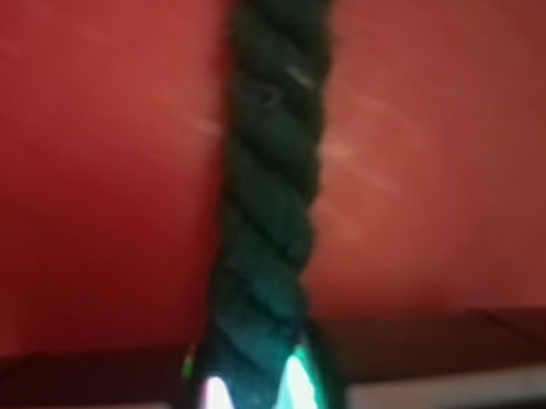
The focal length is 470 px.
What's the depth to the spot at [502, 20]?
7.6 cm
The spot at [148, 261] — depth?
7.0 cm
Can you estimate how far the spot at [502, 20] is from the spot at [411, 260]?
4.2 cm
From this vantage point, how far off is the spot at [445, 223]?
7.5 cm
